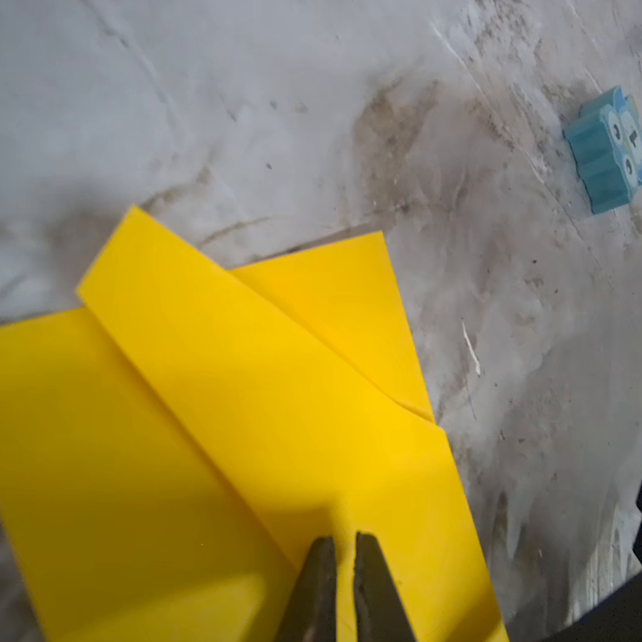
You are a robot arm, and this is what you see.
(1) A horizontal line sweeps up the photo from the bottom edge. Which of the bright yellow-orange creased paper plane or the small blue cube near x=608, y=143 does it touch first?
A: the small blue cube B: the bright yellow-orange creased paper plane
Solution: B: the bright yellow-orange creased paper plane
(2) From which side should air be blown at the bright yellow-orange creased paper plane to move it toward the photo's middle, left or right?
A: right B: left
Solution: B: left
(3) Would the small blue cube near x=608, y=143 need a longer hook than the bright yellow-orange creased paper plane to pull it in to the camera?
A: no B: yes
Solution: B: yes
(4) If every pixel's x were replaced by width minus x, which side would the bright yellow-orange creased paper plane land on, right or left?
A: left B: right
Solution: B: right
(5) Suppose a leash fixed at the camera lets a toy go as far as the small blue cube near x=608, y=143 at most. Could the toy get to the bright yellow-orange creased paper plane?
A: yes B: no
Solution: A: yes
